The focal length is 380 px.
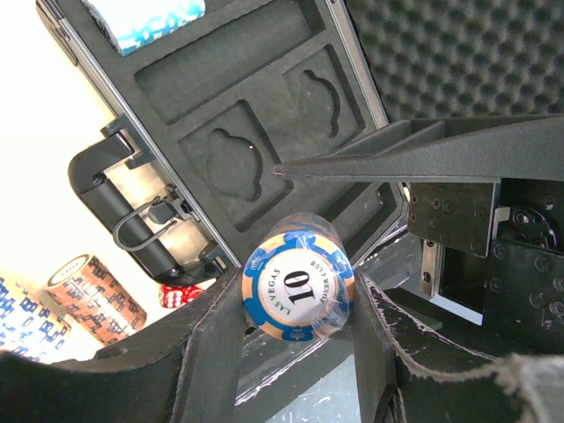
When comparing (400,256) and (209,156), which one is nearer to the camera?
(209,156)

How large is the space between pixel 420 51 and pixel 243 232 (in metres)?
0.25

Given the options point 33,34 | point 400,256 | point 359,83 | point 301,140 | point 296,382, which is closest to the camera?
point 33,34

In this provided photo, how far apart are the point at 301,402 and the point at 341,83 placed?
36.5 centimetres

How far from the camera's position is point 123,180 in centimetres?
32.3

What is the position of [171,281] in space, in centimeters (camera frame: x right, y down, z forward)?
(-9.4, 6.0, 33.8)

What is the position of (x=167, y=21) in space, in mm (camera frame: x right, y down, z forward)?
(-76, -127, 263)

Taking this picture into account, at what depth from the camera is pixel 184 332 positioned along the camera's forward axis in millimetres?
85

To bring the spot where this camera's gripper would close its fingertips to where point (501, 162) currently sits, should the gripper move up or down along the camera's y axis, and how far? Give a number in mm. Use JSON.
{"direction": "up", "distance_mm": 42}

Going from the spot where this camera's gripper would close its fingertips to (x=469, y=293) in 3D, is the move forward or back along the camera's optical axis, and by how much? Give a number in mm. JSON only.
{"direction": "forward", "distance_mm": 35}

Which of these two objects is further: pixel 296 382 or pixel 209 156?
pixel 296 382

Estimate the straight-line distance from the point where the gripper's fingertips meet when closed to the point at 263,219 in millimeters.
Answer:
191

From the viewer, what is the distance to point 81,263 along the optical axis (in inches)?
11.64

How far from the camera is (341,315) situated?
0.09 metres

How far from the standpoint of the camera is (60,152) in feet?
0.98

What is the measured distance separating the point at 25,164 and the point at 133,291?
0.417ft

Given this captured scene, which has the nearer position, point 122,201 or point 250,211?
point 122,201

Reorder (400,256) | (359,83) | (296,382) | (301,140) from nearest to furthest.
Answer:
1. (301,140)
2. (359,83)
3. (296,382)
4. (400,256)

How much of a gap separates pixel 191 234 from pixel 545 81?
0.39m

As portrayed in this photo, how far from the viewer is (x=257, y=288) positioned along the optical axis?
132 millimetres

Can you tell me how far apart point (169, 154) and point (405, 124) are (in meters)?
0.18

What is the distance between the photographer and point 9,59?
0.902 feet

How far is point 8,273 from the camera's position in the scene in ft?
0.90

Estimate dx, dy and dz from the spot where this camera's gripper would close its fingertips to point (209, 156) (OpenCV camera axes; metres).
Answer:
(-0.067, -0.070, 0.172)

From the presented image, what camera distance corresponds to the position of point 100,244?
0.32 meters

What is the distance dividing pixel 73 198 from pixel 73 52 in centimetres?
10.7

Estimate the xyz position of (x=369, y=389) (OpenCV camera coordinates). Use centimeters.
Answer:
(0.7, 1.5, 3.1)
